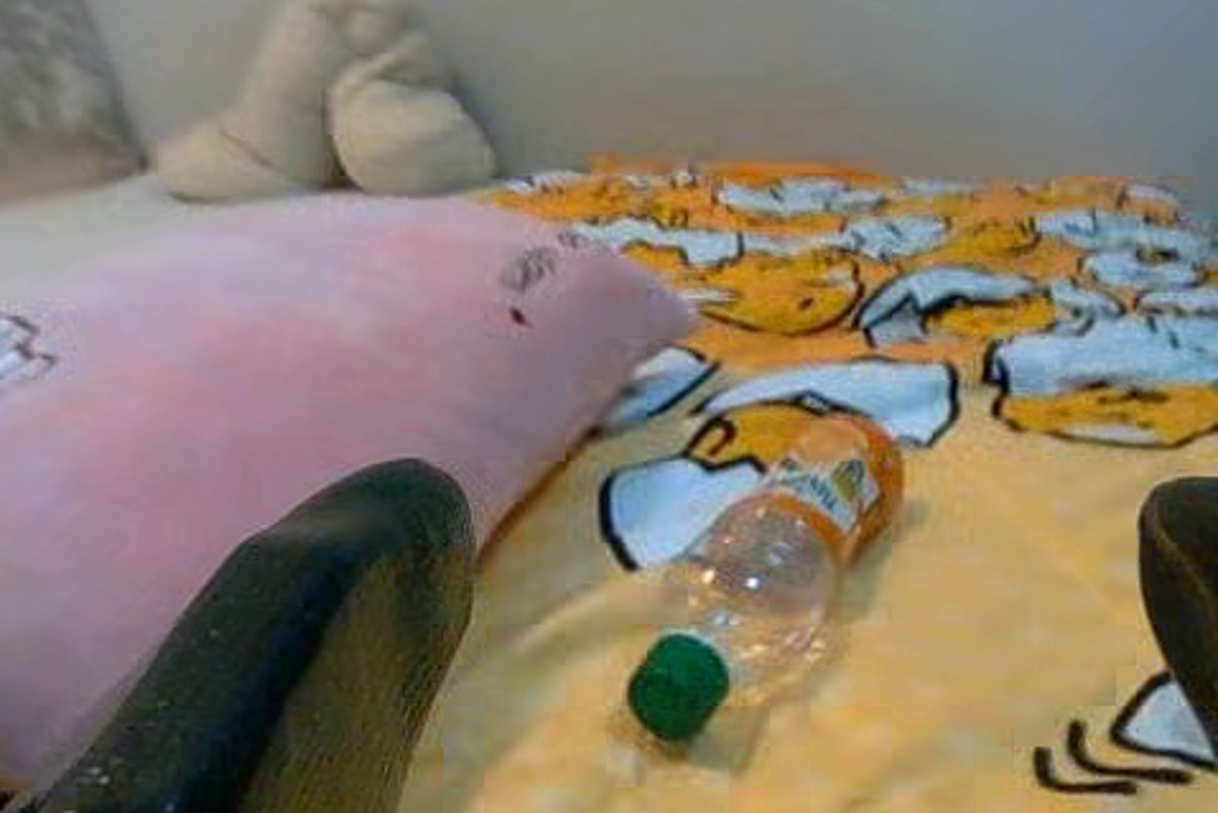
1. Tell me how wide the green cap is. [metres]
0.028 meters
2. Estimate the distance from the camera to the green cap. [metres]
0.337 meters
